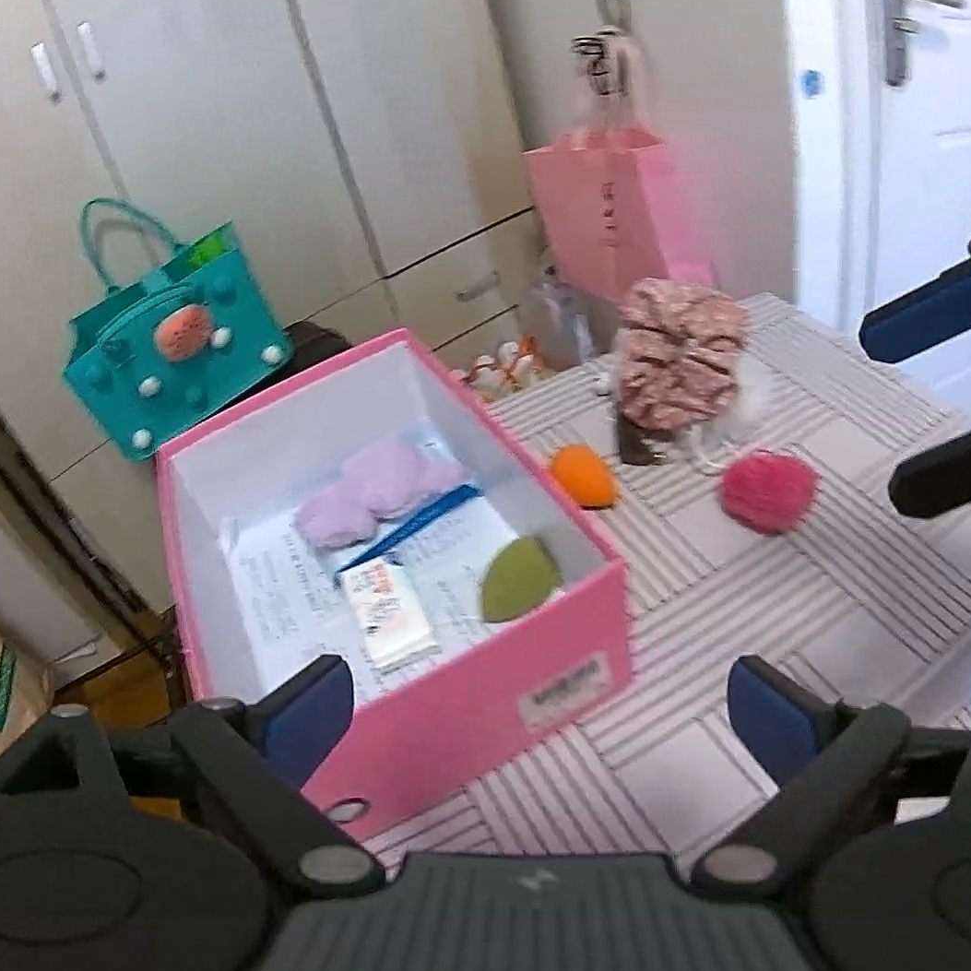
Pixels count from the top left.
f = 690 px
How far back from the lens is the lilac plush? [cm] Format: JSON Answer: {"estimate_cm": 45.9}
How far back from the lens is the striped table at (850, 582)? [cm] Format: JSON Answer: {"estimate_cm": 39.6}
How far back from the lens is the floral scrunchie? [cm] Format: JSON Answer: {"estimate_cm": 46.6}
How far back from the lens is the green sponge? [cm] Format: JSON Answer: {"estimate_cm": 41.1}
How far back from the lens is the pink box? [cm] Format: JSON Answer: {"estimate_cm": 29.6}
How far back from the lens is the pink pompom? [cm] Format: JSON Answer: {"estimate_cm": 42.1}
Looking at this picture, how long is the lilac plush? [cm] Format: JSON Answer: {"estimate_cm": 10.4}
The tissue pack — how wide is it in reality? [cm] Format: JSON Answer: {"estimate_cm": 4.1}
